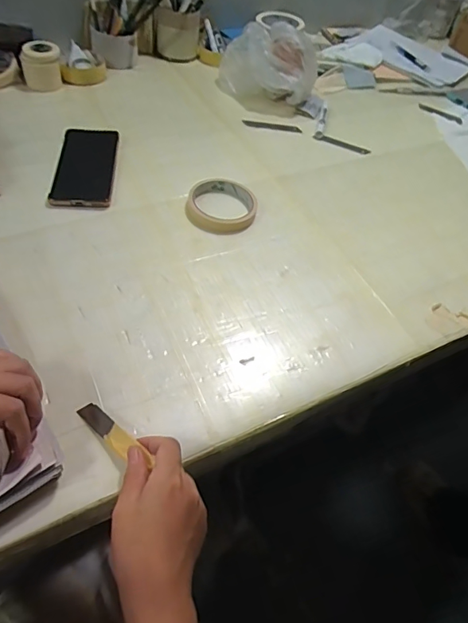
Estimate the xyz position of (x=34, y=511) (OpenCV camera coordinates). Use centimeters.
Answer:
(-15.8, 15.8, 35.7)

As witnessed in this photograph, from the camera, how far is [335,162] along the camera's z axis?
734 mm

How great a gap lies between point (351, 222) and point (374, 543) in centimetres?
85.0

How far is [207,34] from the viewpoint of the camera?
952mm

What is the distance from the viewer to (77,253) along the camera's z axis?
1.795 feet

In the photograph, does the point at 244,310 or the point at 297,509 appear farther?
the point at 297,509

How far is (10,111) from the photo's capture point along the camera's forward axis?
0.735 m

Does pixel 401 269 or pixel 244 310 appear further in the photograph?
pixel 401 269

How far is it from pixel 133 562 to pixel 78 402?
165 mm

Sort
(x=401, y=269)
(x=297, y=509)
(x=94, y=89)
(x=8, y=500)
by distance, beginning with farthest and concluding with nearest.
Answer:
(x=297, y=509), (x=94, y=89), (x=401, y=269), (x=8, y=500)

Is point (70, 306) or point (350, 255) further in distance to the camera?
point (350, 255)

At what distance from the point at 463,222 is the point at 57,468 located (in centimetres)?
63.3

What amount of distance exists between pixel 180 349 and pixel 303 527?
856 mm

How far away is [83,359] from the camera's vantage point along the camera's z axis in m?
0.446

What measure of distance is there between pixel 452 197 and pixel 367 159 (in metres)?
0.146

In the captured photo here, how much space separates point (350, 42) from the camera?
40.01 inches

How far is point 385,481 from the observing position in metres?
1.161

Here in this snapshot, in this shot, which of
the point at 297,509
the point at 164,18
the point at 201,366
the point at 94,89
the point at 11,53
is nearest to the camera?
the point at 201,366

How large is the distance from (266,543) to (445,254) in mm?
829

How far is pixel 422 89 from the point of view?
2.995 feet

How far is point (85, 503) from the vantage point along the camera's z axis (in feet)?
1.205

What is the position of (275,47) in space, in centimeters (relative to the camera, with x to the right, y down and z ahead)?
(7.4, -46.8, 79.8)

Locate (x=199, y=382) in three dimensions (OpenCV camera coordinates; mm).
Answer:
(-34, 71, 445)
